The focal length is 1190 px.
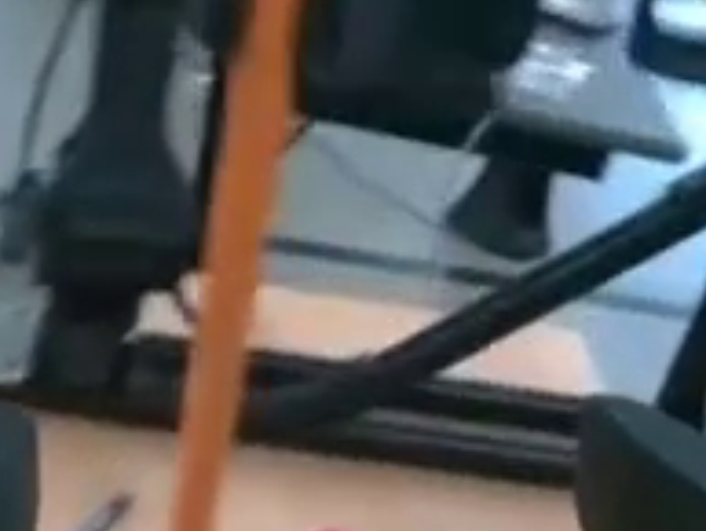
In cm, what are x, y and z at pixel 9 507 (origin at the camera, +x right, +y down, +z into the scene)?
(-2.7, 1.9, 9.0)

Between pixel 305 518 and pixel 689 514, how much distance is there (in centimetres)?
59.1

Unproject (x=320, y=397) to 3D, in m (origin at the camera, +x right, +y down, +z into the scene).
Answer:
(-0.022, 0.078, 0.706)

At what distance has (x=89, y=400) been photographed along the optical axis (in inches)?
26.90

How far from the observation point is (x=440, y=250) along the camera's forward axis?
8.568ft

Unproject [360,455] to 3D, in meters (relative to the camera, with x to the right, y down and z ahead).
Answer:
(0.002, 0.115, 0.724)

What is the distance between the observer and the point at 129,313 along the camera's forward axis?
684mm

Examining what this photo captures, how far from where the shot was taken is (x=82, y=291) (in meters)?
0.666

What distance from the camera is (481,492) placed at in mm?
725

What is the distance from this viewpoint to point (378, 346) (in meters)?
0.821

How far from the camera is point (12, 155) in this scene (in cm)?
268.3

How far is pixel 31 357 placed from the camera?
686 mm

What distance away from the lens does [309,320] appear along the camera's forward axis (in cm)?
82.5
